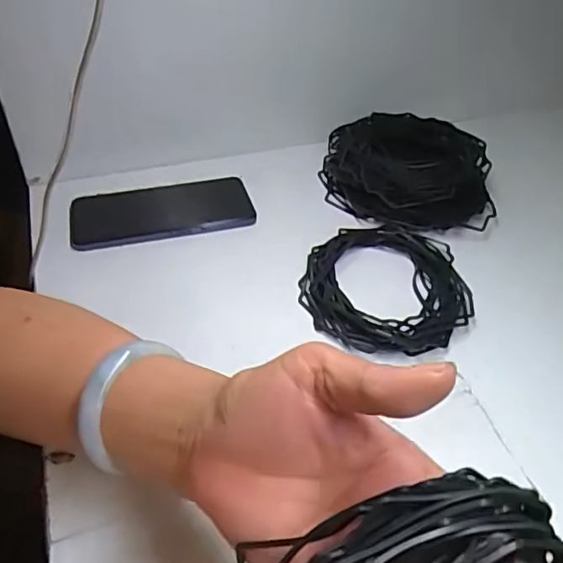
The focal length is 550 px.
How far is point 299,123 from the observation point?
0.587 meters

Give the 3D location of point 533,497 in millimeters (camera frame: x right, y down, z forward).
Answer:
(85, 73, 187)

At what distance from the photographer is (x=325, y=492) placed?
0.212 m

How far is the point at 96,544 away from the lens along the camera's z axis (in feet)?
0.993

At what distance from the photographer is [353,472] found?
20.9 centimetres

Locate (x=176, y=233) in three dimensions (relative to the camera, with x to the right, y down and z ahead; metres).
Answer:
(-0.094, -0.043, 0.495)

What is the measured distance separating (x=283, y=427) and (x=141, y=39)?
0.420m

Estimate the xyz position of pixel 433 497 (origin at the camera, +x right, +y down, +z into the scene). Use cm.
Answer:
(5.0, 7.1, 18.3)

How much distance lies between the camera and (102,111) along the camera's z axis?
0.599 metres

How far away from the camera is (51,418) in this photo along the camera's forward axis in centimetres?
31.6

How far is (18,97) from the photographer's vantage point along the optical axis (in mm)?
480

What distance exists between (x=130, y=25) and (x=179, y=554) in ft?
1.411

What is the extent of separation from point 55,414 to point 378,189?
334 millimetres

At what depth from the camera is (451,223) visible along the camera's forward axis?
0.503 meters

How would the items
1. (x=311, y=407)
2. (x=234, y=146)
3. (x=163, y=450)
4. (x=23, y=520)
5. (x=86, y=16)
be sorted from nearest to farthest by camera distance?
(x=311, y=407), (x=163, y=450), (x=86, y=16), (x=234, y=146), (x=23, y=520)

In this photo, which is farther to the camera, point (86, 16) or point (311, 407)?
point (86, 16)

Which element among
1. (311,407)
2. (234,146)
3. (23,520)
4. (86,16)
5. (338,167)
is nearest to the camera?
(311,407)

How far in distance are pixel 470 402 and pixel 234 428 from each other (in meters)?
0.226

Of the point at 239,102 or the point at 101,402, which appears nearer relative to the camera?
the point at 101,402

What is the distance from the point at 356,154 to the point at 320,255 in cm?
12.3

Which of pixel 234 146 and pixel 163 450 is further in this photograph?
pixel 234 146

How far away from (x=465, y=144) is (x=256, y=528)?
0.443 metres

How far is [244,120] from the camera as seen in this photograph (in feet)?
1.855
